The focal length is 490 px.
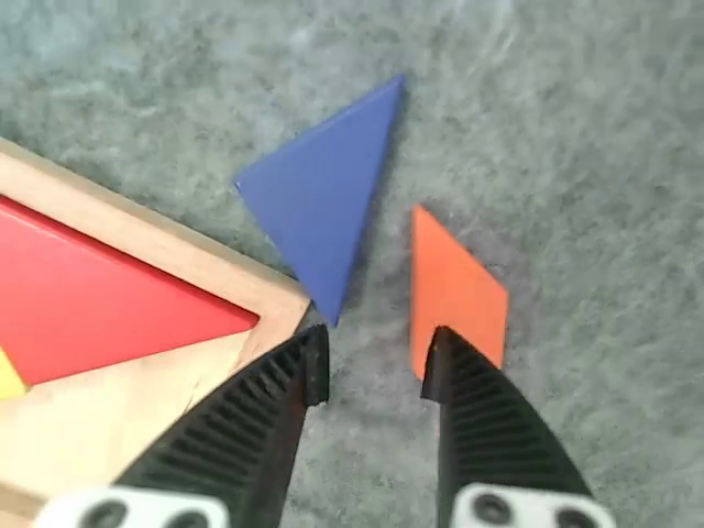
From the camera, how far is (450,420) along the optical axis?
0.308 ft

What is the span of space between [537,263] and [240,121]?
0.088 meters

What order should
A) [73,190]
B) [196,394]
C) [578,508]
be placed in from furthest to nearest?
[196,394], [73,190], [578,508]

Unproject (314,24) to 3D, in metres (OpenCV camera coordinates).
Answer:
(-0.012, -0.057, 0.117)

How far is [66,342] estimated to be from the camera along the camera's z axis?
132mm

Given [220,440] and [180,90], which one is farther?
[180,90]

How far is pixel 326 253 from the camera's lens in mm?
127

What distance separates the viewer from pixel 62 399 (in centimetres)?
14.9

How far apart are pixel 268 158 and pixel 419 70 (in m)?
0.043

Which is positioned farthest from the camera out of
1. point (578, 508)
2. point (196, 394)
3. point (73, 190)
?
point (196, 394)

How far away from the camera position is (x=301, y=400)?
0.110 meters

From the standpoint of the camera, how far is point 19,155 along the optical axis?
121mm

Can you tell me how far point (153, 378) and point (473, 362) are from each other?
9.4 cm

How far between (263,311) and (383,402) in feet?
0.162

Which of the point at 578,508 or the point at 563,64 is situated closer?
the point at 578,508

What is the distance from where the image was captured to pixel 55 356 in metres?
0.133

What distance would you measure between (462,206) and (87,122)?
0.098 metres

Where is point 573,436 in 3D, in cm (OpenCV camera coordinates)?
(6.7, 5.5, 15.9)

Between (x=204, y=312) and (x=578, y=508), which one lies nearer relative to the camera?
(x=578, y=508)

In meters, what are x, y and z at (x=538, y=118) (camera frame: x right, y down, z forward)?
(0.044, -0.037, 0.125)

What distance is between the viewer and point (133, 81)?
0.121m

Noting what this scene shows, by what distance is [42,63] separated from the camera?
119 mm

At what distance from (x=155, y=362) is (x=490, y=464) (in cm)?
10.3
